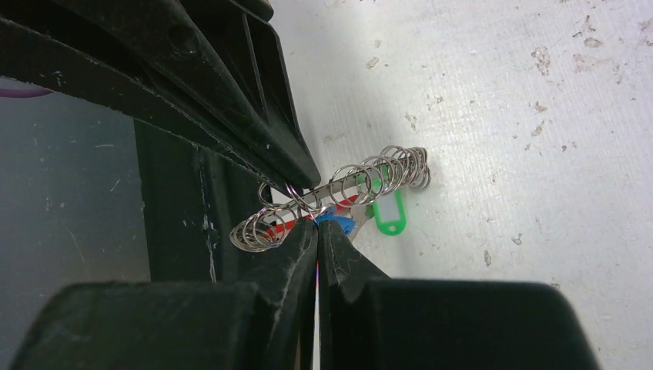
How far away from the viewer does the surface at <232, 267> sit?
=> Roughly 0.293 m from the viewpoint.
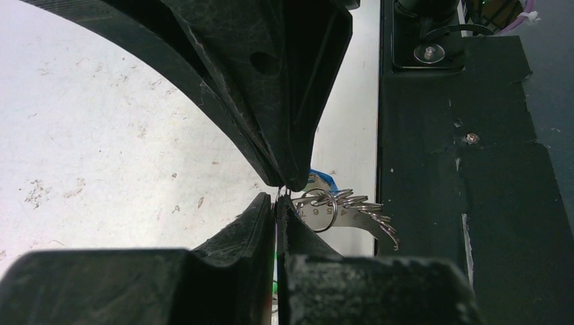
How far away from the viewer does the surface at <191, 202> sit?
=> Roughly 0.274 m from the viewpoint.
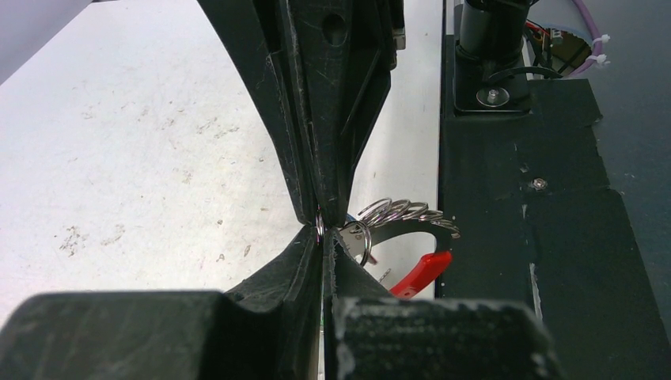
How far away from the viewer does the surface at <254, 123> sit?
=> Roughly 0.390 m from the viewpoint.
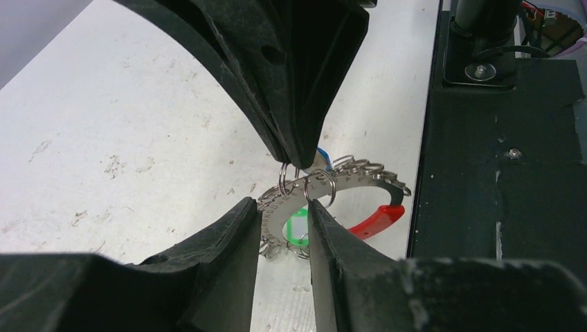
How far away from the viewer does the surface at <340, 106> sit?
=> Roughly 0.348 m from the viewpoint.
